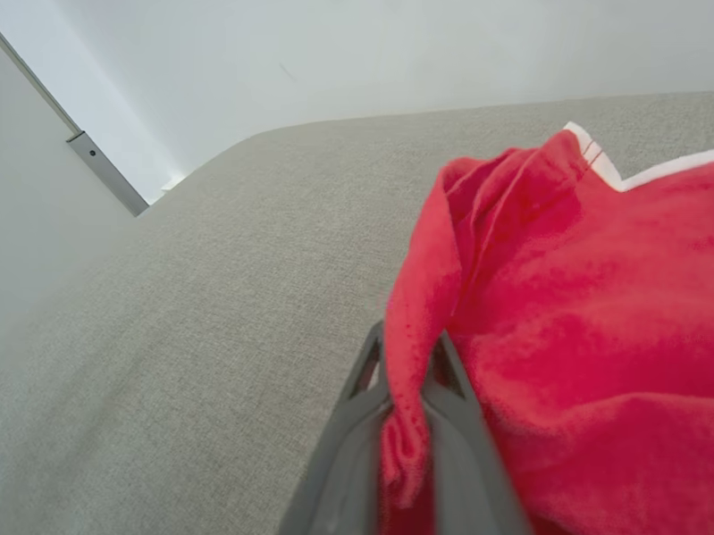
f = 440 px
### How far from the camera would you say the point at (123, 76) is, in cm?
About 102.5cm

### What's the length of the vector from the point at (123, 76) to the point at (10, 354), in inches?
About 30.1in

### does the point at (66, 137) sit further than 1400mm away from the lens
No

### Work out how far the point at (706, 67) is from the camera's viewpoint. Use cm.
About 38.8cm

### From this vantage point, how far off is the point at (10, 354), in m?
About 0.444m

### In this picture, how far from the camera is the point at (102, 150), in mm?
About 1045mm

